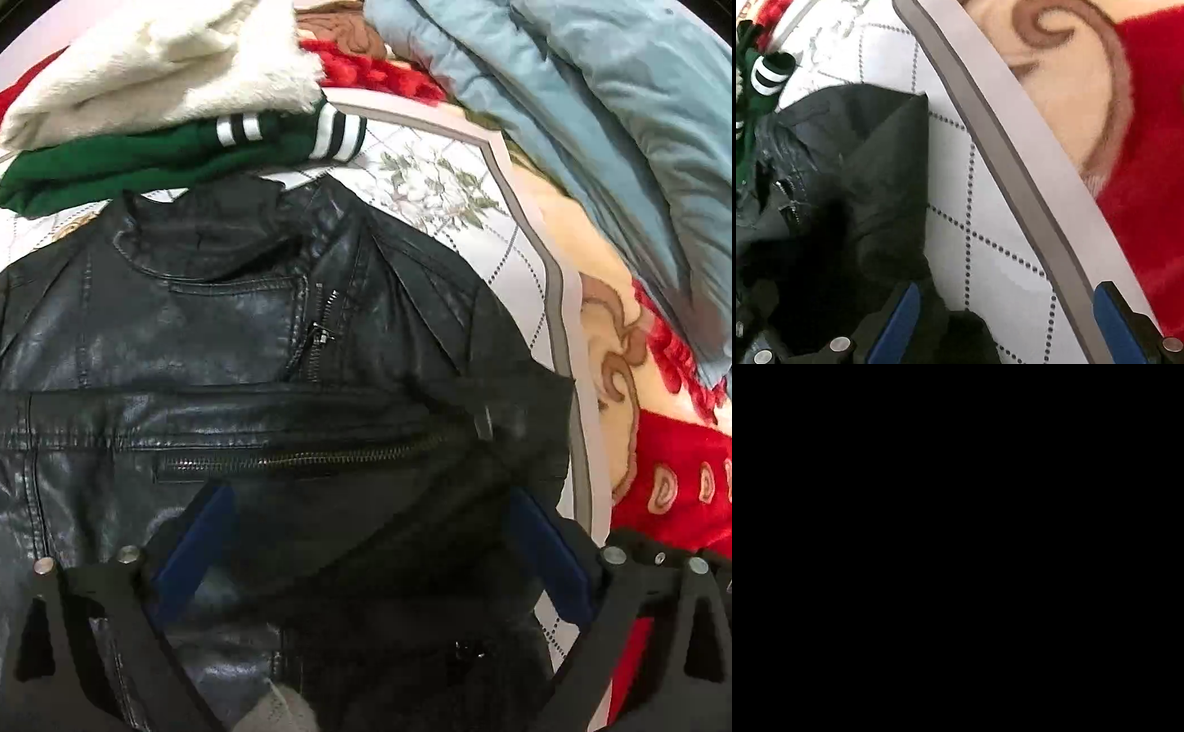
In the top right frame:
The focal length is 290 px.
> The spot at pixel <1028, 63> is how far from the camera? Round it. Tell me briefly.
In camera coordinates, the spot at pixel <1028, 63> has a depth of 16 centimetres.
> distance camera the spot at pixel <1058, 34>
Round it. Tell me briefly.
The camera is separated from the spot at pixel <1058, 34> by 15 centimetres.
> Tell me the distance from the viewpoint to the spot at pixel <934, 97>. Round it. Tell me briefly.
The camera sees the spot at pixel <934, 97> at a depth of 19 centimetres.
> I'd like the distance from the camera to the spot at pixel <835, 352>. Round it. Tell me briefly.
In this image, the depth of the spot at pixel <835, 352> is roughly 7 centimetres.
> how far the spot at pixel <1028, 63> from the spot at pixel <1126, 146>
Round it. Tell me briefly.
The spot at pixel <1028, 63> and the spot at pixel <1126, 146> are 7 centimetres apart.
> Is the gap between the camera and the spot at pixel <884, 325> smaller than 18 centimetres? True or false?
true
